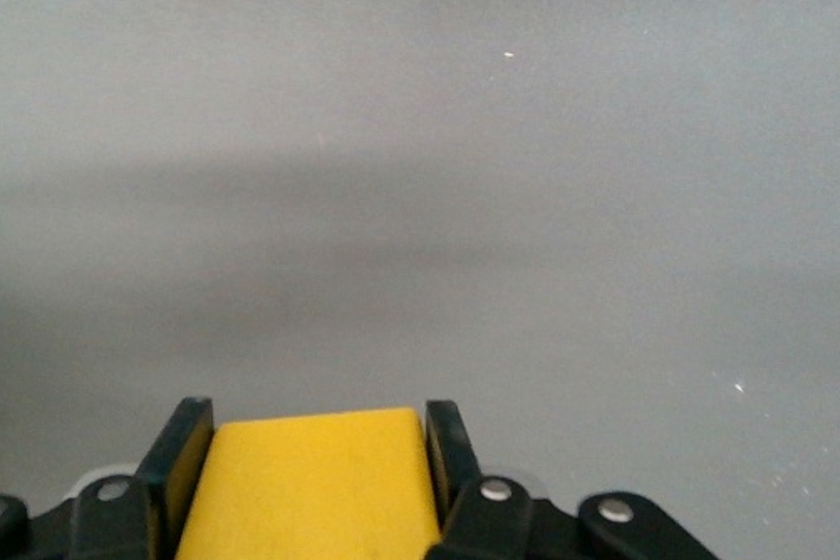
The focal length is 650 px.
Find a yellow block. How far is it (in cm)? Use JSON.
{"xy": [312, 518], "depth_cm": 11.8}
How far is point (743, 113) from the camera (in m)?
0.362
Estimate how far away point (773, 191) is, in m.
0.370
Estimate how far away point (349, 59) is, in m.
0.403
